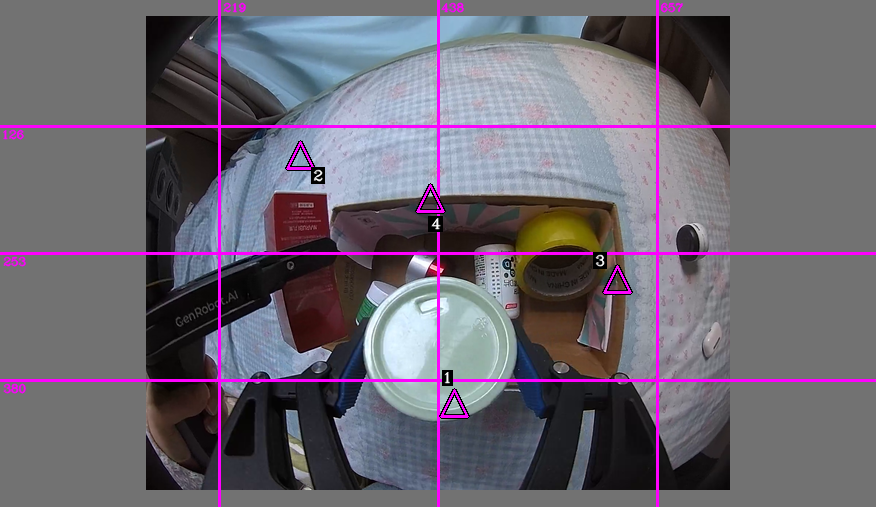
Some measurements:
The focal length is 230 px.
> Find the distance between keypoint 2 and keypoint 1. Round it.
24 in
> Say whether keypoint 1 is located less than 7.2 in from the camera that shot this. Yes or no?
Yes
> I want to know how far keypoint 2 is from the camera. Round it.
17 in
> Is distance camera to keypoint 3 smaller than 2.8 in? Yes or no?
No
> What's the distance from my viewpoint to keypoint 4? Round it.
8 in
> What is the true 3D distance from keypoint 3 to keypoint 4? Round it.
7 in
